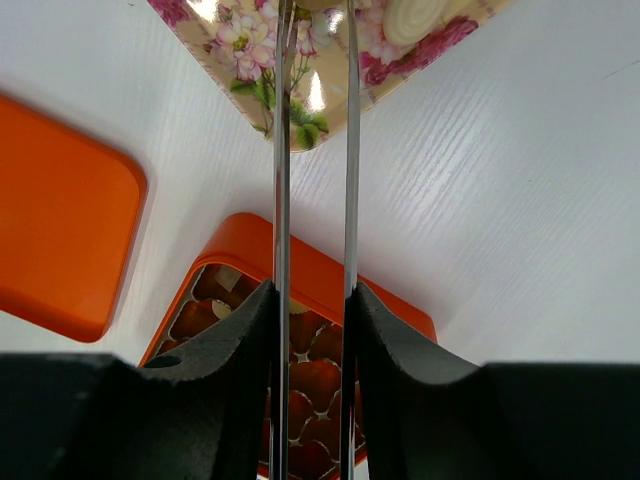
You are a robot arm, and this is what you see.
- You're trying to reach the lid. Move left or right?
- Left.
- Please report the distance between the fingertips and the floral tray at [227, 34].
- ~15.2 cm.
- Question for the scene: gripper goes 20 cm ahead in its facing direction — is the lid still beyond it? (yes/no)
- No.
